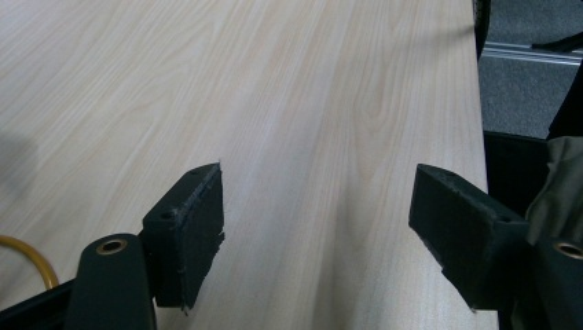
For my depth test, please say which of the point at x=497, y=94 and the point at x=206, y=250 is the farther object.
the point at x=497, y=94
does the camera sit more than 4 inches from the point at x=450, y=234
no
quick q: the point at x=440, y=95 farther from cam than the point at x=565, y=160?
no
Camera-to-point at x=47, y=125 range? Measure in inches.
9.2 inches
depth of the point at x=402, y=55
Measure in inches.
9.6 inches
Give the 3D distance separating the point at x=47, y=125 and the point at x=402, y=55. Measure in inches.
11.4 inches
